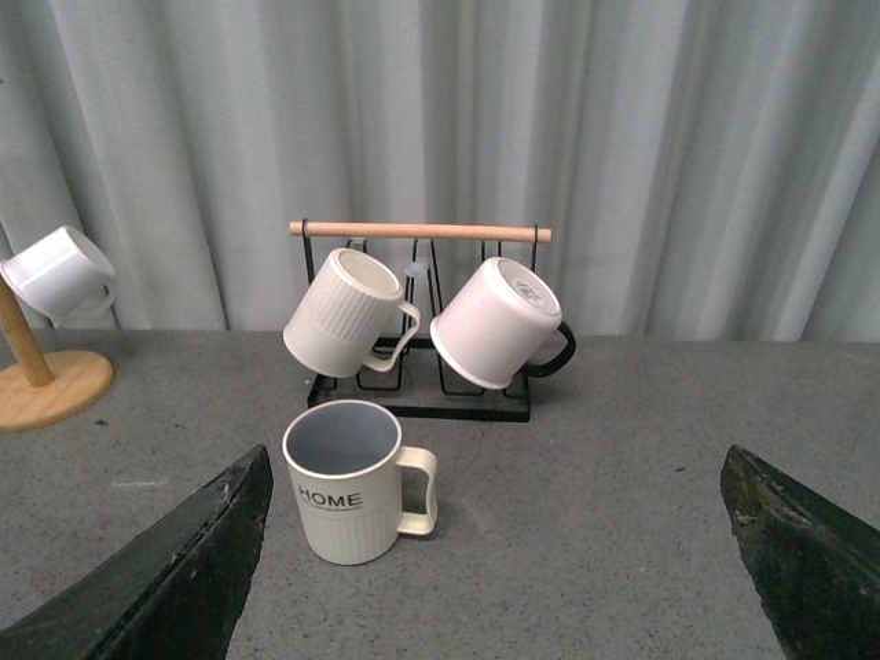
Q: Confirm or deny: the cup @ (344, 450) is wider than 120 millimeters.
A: no
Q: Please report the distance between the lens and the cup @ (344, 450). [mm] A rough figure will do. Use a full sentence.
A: The cup @ (344, 450) lies at roughly 443 millimeters from the camera.
